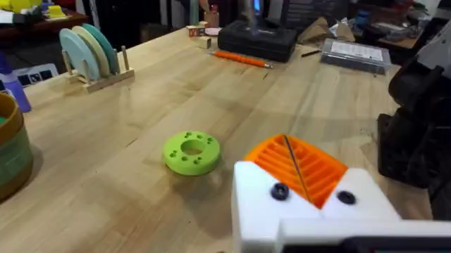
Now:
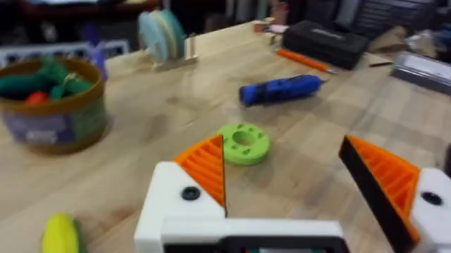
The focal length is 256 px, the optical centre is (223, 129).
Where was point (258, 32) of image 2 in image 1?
[194, 37]
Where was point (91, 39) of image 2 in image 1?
[0, 68]
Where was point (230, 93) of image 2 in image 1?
[173, 102]
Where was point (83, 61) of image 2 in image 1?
out of view
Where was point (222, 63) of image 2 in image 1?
[160, 73]
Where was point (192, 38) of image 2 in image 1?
[125, 51]
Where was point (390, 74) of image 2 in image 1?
[320, 61]
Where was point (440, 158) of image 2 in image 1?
[373, 129]
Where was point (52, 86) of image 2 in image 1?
out of view
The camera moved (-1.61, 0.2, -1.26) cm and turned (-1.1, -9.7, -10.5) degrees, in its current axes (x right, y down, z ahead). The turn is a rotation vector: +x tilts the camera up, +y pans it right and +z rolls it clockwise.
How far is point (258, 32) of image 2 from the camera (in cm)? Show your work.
Same point in image 1: (194, 37)
Lens distortion: small
Without the rotation = (194, 37) rotated by (1.1, 9.7, 10.5) degrees = (255, 32)
Shift in x = 255 - 258 = -3 px, too small to triangulate
Depth ≈ 93.7 cm
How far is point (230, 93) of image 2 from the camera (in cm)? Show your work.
Same point in image 1: (173, 102)
Lens distortion: small
Without the rotation = (173, 102) rotated by (1.1, 9.7, 10.5) degrees = (223, 93)
Shift in x = 223 - 230 = -7 px, too small to triangulate
Depth ≈ 57.0 cm
